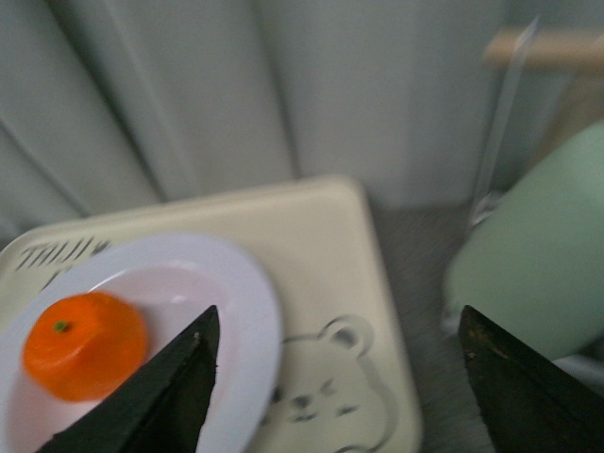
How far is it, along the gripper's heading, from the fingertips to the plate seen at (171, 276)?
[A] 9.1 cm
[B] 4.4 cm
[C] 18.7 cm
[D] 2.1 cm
C
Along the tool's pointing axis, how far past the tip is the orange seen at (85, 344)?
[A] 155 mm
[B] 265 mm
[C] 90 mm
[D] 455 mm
C
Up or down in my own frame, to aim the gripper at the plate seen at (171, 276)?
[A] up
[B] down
B
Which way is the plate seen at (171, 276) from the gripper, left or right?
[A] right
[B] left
B
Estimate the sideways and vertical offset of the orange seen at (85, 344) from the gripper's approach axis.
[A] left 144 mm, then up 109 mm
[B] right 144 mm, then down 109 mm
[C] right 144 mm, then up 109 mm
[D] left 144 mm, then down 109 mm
D
